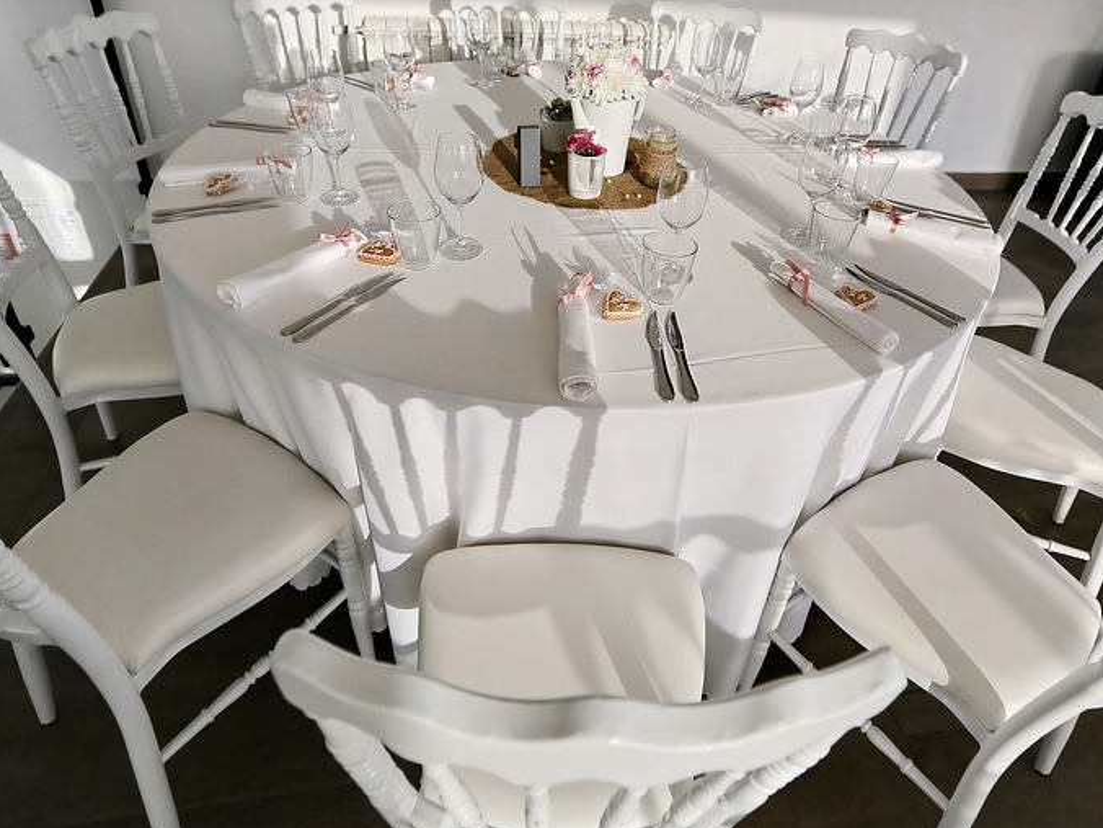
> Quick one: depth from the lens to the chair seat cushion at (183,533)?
1.21m
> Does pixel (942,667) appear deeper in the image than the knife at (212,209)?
no
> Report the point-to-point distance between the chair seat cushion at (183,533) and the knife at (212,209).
0.53m
